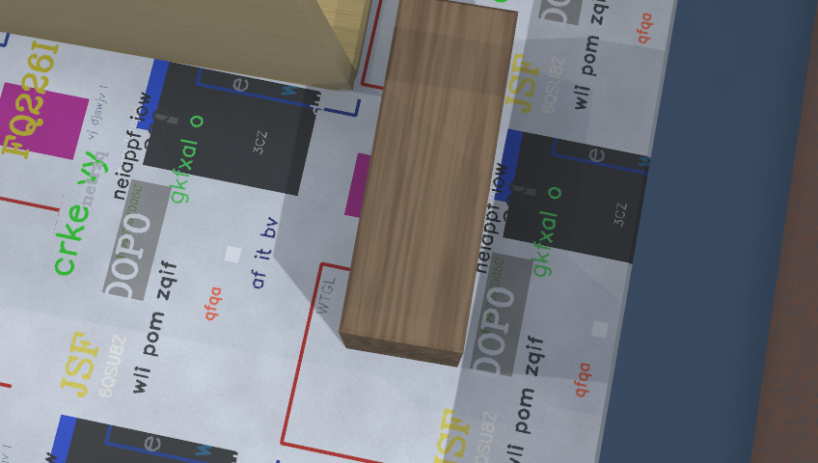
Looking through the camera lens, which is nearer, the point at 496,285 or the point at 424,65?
the point at 424,65

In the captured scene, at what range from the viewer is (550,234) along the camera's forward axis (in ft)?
1.67

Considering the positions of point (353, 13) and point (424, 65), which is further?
point (353, 13)

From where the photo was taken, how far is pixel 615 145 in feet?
1.69

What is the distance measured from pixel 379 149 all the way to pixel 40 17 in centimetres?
13.7

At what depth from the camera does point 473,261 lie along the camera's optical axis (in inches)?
17.60

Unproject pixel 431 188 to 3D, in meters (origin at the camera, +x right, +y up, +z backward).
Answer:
(0.008, 0.016, -0.453)

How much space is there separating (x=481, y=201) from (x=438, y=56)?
2.32 inches

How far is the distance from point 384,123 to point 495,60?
49 millimetres

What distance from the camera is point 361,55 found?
0.52m

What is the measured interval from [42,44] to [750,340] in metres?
0.86

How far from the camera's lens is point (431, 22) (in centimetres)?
46.6

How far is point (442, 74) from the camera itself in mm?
462

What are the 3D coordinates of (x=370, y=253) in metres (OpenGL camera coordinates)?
(-0.014, -0.008, -0.448)

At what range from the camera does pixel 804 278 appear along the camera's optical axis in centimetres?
111.6

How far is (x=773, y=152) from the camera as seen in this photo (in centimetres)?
123.8

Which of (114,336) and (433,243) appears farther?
(114,336)

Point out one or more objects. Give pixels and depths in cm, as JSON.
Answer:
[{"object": "block", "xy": [428, 181], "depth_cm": 45.3}]
